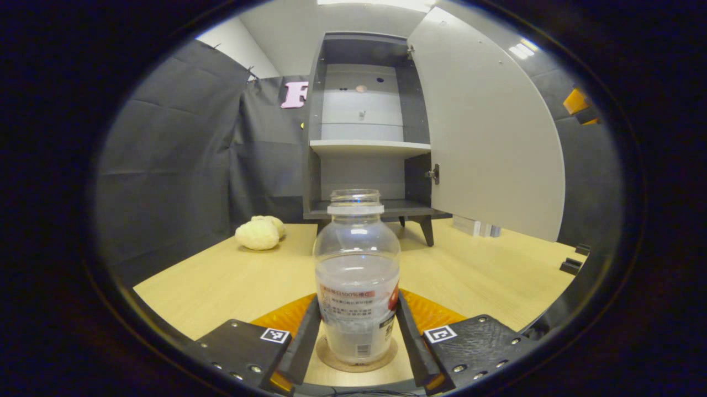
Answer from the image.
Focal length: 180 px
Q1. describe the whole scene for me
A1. A clear plastic bottle with liquid in it stands between the gripper's fingers, with no cap on. Behind it is a small dark grey cabinet with its pale door swung open, and a lumpy cream-coloured object sits off to the left. Dark cloth hangs around the back, with a pink letter F on it.

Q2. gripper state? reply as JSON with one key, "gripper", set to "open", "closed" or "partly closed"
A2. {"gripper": "partly closed"}

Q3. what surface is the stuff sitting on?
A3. a light wood-look tabletop

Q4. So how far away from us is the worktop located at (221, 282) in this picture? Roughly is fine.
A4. 28cm

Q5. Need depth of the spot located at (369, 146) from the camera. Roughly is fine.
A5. 47cm

